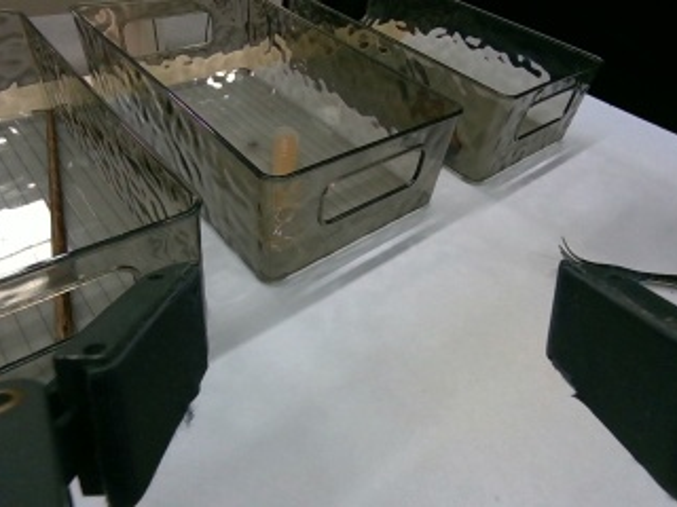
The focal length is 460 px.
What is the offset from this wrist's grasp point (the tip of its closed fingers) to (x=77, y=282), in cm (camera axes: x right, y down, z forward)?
(-11.1, 0.4, 6.2)

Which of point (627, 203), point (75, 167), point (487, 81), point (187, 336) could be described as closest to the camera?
point (187, 336)

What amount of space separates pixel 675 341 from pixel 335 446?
0.540 feet

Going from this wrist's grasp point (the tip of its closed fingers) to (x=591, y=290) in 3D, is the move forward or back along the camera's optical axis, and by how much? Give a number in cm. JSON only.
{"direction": "back", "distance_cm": 3.1}

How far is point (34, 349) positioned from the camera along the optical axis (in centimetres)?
21.8

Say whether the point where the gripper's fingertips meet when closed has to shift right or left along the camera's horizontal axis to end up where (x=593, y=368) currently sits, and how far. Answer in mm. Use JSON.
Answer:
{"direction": "right", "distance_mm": 35}

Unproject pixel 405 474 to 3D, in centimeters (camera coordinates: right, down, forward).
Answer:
(2.9, 9.6, 19.9)

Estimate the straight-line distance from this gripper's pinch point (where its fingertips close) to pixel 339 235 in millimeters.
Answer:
171

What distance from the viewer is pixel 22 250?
260mm

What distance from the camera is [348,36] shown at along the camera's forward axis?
1.307 ft

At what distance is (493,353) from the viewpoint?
0.822 feet

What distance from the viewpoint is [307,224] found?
25.1 centimetres

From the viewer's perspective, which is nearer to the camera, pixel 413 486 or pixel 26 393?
pixel 26 393

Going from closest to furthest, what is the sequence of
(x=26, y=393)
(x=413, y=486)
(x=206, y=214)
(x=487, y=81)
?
(x=26, y=393) < (x=413, y=486) < (x=206, y=214) < (x=487, y=81)

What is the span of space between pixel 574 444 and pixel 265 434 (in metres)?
0.147

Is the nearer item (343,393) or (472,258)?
(343,393)

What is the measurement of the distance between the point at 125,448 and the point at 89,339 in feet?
0.056

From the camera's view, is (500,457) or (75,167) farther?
(75,167)

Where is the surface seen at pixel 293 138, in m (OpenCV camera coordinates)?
(-0.034, -0.088, 0.348)

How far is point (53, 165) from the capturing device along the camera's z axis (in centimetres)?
30.9

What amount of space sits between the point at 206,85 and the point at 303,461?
0.360 m

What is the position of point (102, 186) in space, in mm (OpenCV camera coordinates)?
(-158, -45, 306)

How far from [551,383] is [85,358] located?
0.237 meters

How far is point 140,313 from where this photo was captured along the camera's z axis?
0.075 m

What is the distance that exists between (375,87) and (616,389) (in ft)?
0.994

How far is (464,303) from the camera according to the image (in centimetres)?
27.5

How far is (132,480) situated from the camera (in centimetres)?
6.9
